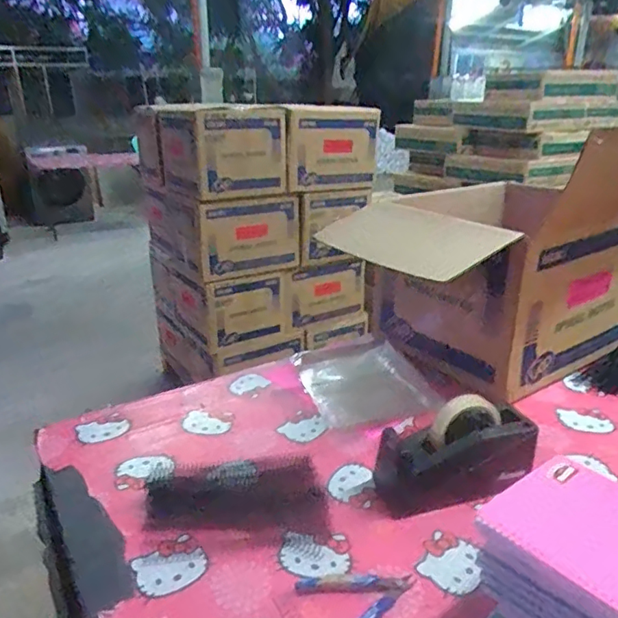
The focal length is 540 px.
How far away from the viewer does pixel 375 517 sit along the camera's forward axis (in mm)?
685

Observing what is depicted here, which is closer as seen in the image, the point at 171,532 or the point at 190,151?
the point at 171,532

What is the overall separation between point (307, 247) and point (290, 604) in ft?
6.05

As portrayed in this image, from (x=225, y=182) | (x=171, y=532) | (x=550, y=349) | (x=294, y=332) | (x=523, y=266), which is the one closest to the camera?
(x=171, y=532)

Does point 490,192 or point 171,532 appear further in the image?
point 490,192

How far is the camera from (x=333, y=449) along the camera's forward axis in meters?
0.81

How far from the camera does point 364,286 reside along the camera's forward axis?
248.4 centimetres

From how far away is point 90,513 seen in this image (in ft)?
2.28

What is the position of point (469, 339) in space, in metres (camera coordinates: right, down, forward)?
(0.286, 0.054, 0.961)

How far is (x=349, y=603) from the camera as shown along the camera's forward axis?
55.6 cm

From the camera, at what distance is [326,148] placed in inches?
87.35

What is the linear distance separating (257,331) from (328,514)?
5.629 ft

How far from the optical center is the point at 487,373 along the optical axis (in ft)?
3.10

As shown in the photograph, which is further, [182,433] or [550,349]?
[550,349]

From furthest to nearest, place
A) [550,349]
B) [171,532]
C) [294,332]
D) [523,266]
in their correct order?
[294,332]
[550,349]
[523,266]
[171,532]

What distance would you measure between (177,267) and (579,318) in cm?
208.9

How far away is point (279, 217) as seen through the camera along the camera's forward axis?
2.25 meters

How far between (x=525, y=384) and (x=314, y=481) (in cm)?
42.7

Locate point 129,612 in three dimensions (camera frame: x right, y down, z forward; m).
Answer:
(-0.184, 0.312, 0.553)

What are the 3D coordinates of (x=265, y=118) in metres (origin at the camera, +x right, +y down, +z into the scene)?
(-0.169, -0.739, 2.088)

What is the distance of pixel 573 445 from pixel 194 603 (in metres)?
0.60

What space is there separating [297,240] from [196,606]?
1.88m

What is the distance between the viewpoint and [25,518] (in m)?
2.00
